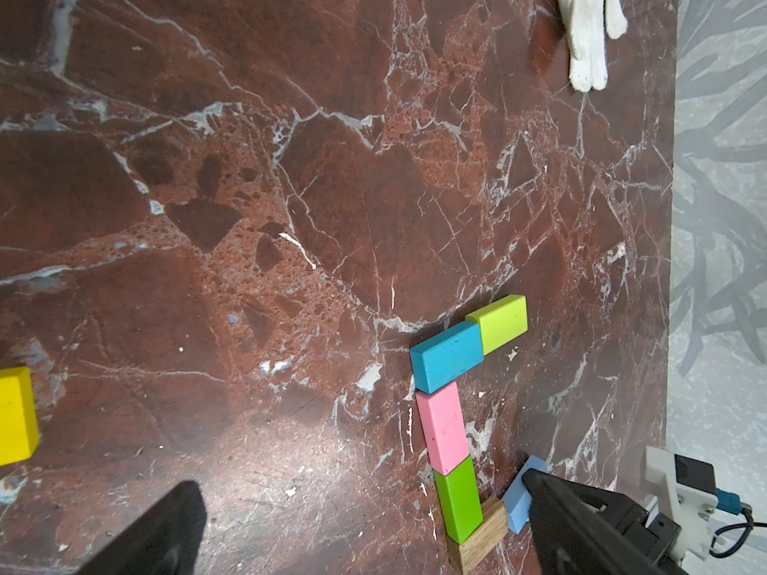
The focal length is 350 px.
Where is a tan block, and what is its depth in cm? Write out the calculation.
Location: (476, 540)
Endpoints: (455, 566), (506, 507)
Span in pixels = √((506 − 455)² + (566 − 507)²) = 78 px
Physical span ≈ 6.3 cm
Depth = focal length × physical span ÷ span in pixels = 350 × 6.3 ÷ 78 = 28.3 cm
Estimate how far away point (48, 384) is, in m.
0.140
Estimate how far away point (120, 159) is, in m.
0.148
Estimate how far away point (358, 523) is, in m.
0.232
